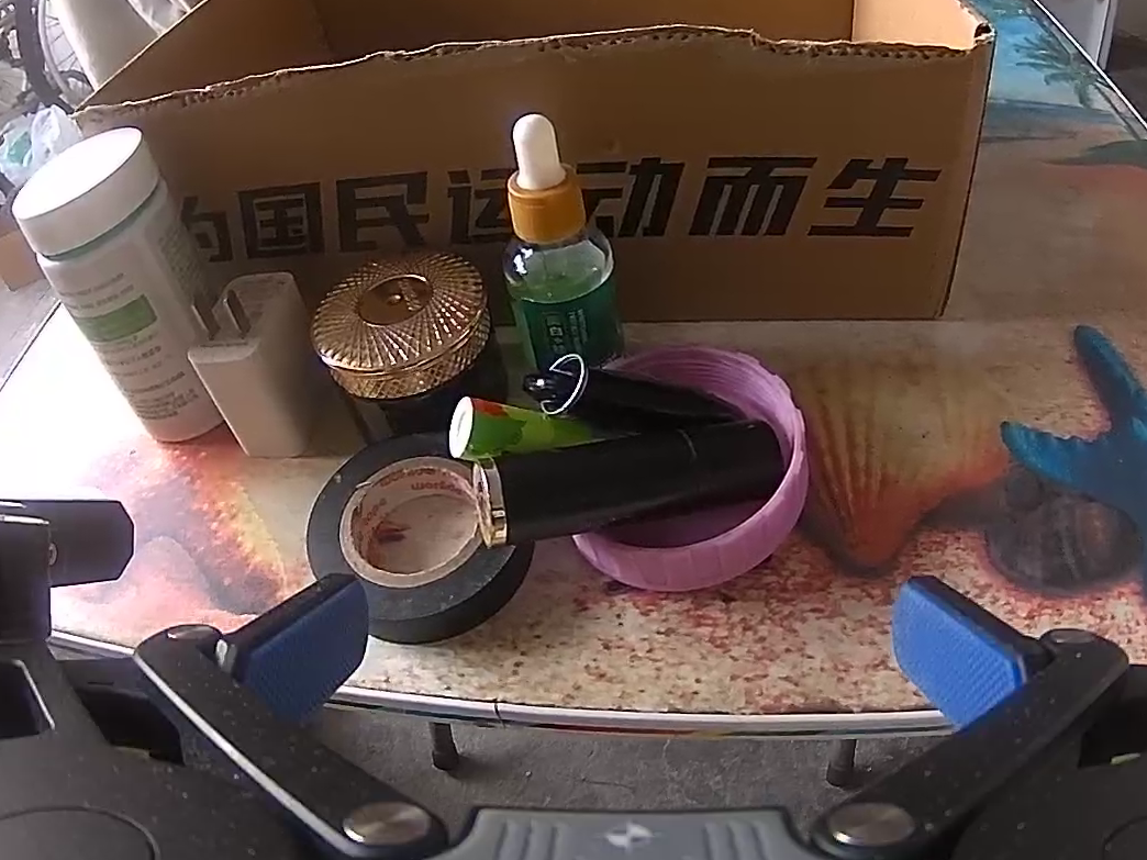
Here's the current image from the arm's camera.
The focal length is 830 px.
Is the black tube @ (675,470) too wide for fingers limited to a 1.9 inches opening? No.
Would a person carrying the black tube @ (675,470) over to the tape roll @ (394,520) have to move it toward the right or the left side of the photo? Left.
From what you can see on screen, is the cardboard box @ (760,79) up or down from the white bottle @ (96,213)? Up.
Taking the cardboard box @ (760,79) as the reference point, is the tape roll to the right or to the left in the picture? Left.
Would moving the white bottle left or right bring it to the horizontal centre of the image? Right.
